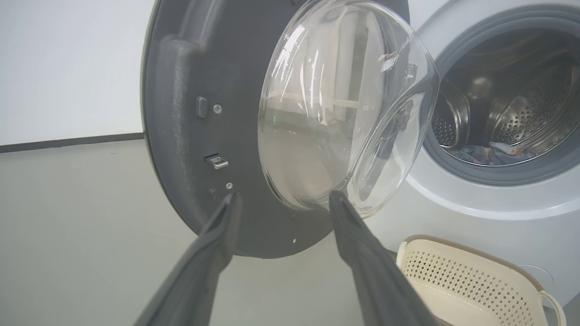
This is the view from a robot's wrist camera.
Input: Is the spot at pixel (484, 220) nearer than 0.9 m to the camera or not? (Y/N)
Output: Y.
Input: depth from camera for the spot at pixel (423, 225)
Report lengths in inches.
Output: About 22.4 in.
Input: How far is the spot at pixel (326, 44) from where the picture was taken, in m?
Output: The camera is 0.205 m from the spot at pixel (326, 44).
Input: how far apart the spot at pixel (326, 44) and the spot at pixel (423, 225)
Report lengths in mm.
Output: About 546 mm apart.
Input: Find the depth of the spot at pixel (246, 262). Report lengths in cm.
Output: Looks like 62.5 cm.
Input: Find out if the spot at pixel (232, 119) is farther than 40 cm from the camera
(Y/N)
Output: N.
